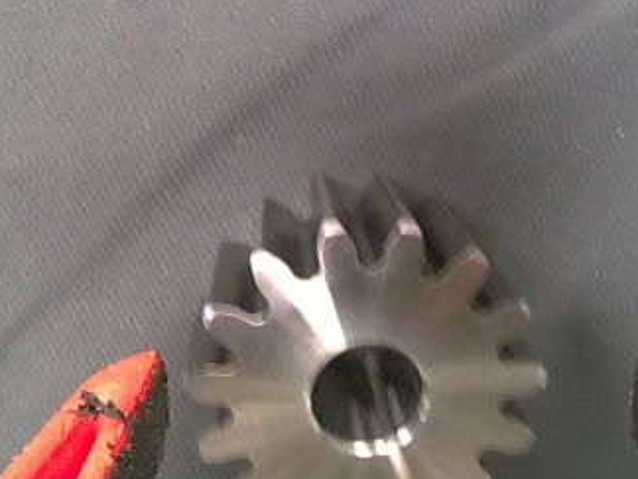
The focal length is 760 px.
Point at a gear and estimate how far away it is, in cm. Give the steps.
Location: (361, 375)
Opposite edges: (209, 335), (526, 395)
Apparent size = √((526 - 209)² + (395 - 335)²) = 323 px
Real size ≈ 4.4 cm
Distance from the camera = focal length × real size / apparent size = 760 × 4.4 / 323 = 10.4 cm
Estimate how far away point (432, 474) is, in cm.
10.6
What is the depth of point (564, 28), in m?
0.120
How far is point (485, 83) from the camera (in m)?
0.121
